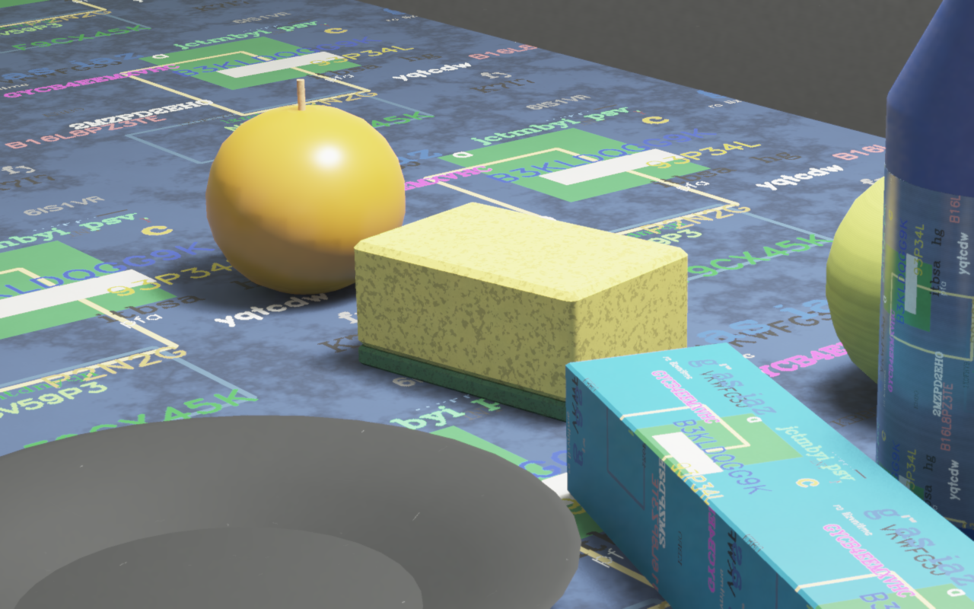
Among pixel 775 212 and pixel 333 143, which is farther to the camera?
pixel 775 212

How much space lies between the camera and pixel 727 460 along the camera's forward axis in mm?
581

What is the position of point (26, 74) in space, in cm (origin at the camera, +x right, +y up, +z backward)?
(-21.4, 10.7, -114.4)

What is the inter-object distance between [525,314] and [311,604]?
14.7 centimetres

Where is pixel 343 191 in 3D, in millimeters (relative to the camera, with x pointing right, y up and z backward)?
(-46, 36, -794)

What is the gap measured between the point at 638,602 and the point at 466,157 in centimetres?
41.7

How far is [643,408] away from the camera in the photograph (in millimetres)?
615

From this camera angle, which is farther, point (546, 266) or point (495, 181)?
point (495, 181)

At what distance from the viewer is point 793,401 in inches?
24.30

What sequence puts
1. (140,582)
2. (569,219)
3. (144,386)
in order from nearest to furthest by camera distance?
(140,582) → (144,386) → (569,219)

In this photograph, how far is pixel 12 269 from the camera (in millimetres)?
860

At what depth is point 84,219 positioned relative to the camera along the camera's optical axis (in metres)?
0.917

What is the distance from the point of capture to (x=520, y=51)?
1.168 m

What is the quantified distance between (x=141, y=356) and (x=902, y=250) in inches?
10.93

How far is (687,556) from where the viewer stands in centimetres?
57.6

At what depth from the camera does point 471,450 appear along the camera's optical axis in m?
0.637

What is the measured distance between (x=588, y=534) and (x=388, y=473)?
5.4 centimetres
